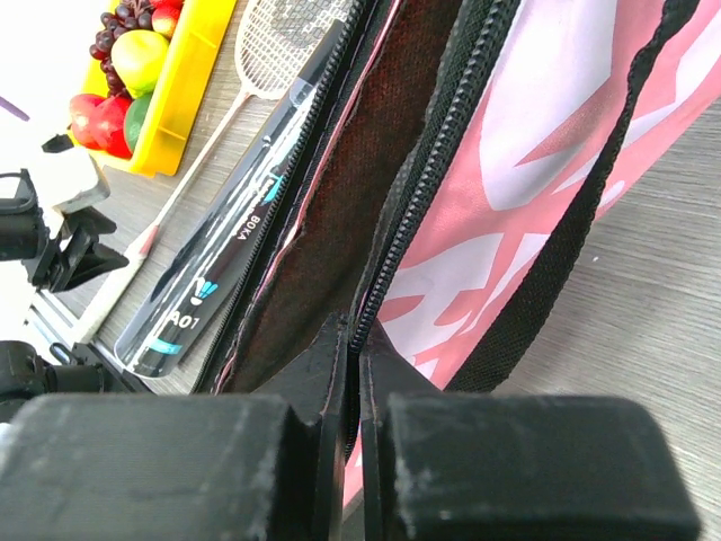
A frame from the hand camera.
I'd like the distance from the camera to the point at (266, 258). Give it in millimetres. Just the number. 145
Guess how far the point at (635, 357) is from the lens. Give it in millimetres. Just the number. 256
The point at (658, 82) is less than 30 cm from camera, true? Yes
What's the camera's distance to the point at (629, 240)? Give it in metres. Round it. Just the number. 0.27
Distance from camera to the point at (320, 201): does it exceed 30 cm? No
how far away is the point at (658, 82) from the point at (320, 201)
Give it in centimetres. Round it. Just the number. 15
